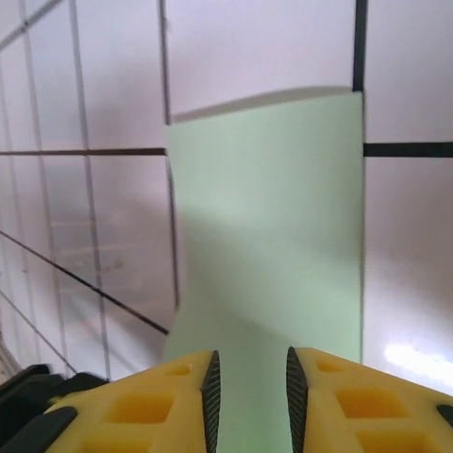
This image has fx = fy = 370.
lateral and vertical end effector move to the green paper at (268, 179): Right 1 centimetre, up 3 centimetres
gripper advance to level with the green paper: 6 centimetres
